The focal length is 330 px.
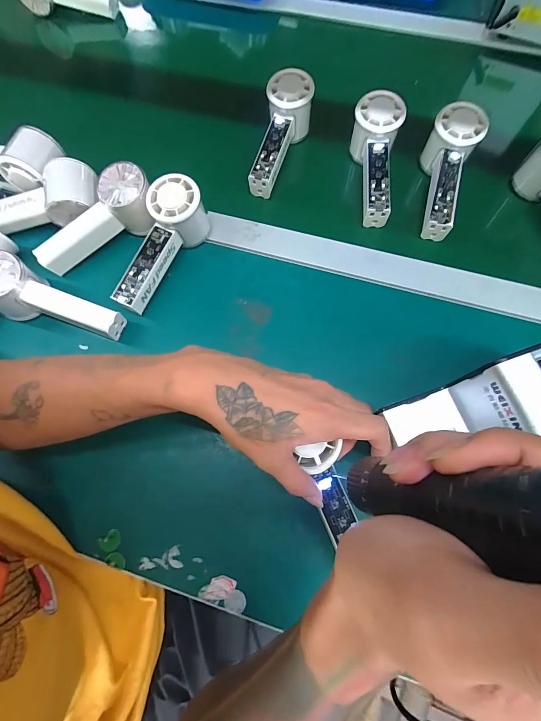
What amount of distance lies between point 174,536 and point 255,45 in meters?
0.817

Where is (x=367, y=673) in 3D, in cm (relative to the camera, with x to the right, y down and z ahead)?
(3.6, 11.7, 12.5)

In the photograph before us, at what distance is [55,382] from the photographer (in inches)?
10.08

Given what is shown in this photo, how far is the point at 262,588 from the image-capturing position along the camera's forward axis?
0.953ft

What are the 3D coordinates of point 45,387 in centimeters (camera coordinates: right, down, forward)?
(-17.1, 2.1, 25.5)

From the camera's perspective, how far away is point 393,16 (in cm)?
52.5

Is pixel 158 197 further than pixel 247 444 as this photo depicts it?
Yes

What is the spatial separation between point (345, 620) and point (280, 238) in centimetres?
36.6

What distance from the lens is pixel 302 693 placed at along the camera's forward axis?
5.55 inches

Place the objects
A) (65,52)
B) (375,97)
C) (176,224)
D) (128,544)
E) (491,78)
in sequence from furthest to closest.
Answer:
(65,52), (491,78), (375,97), (176,224), (128,544)

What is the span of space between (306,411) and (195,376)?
7.9cm

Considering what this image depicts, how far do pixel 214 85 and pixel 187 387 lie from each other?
0.518 meters

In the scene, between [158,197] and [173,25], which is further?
[173,25]

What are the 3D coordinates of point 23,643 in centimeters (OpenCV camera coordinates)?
(-16.2, 18.7, 22.0)

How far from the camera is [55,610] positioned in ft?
0.844

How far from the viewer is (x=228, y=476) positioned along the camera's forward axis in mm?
322

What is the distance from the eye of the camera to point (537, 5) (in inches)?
18.21

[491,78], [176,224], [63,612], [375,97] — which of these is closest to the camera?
[63,612]

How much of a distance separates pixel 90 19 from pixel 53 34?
78 millimetres

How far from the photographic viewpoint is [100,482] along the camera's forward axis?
325 mm

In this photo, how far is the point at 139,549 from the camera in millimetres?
305

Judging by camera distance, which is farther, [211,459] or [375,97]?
[375,97]

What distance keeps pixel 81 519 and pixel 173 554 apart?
9.3cm
